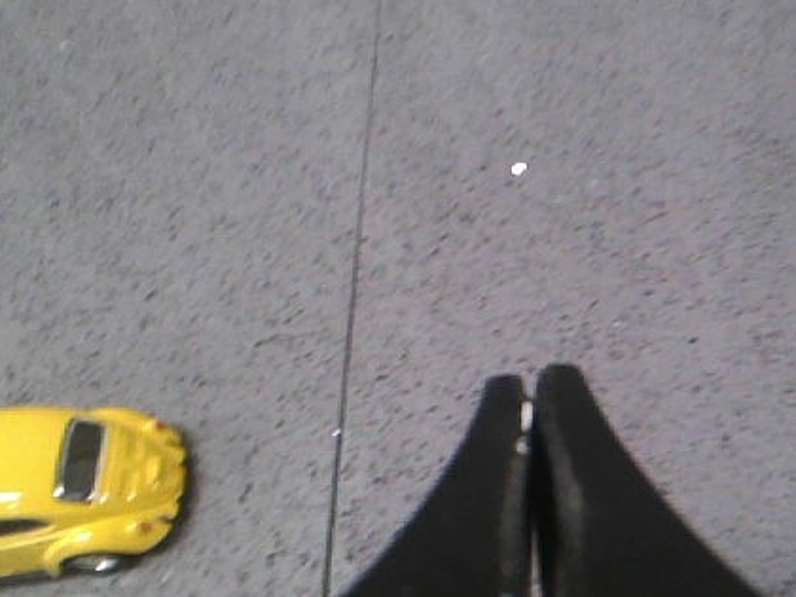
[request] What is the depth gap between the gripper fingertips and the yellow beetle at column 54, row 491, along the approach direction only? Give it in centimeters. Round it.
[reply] Approximately 12 cm.
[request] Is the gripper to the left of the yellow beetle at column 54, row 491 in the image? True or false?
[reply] False.
